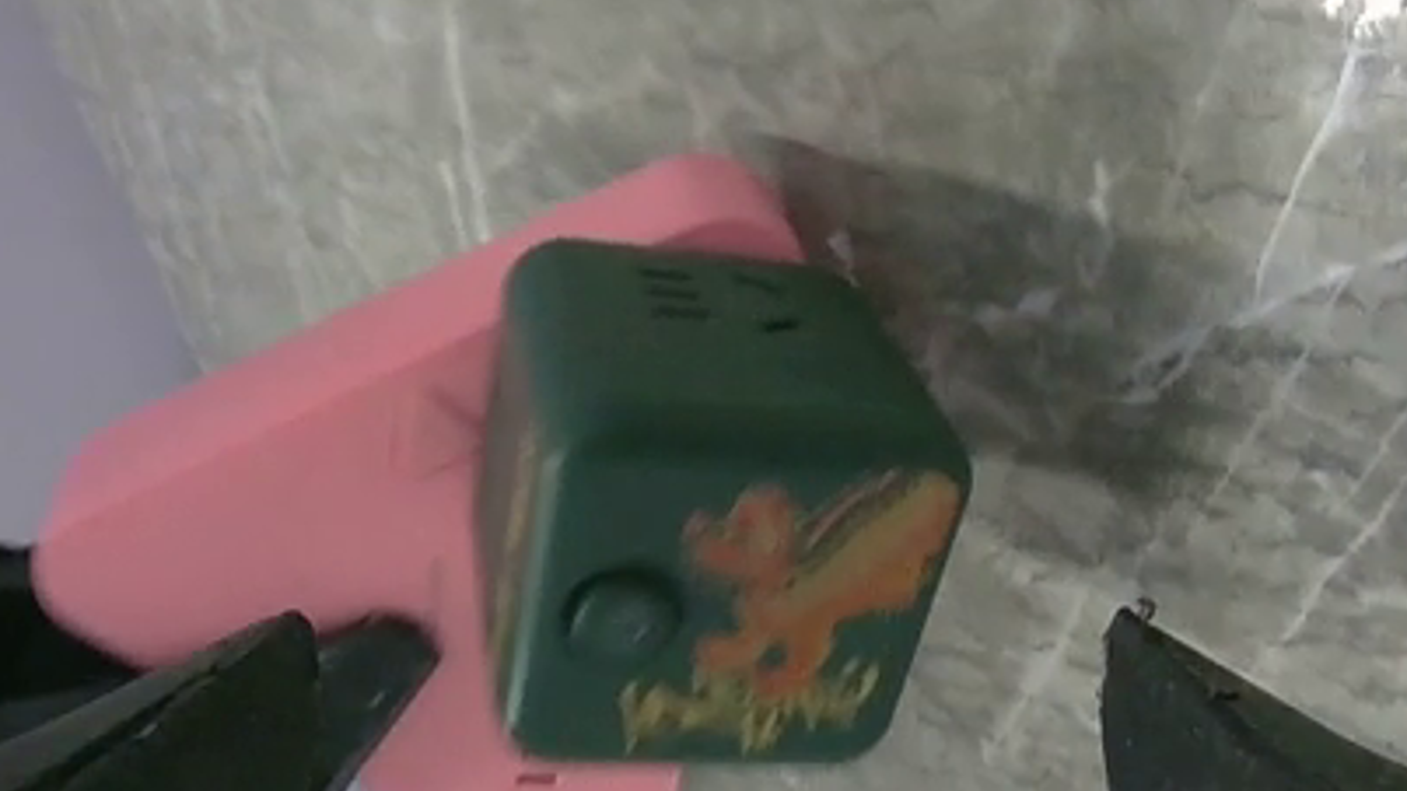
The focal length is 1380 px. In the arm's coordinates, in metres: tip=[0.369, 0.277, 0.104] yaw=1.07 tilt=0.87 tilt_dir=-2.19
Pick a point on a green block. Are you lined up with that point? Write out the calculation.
Green block: at (719, 491)
Going straight down, the gripper lands at: (959, 477)
Gap right in the image ≈ -0.016 m
Gap up in the image ≈ 0.000 m
Image right, in the arm's axes = (cos(yaw), sin(yaw)) = (cos(1.07), sin(1.07)) = (0.480, 0.877)
Image up, in the arm's axes = (-sin(yaw), cos(yaw)) = (-0.877, 0.480)
Move = gap right × image right + gap up × image up = -0.016 × (0.480, 0.877) + 0.000 × (-0.877, 0.480) = (-0.008, -0.014) m
Target = tip + move = (0.369, 0.277) + (-0.008, -0.014) = (0.361, 0.263) m
Distance to move = √((-0.008)² + (-0.014)²) = 0.016 m
Lined up (within 0.02 m)? 0.016 < 0.02, so yes
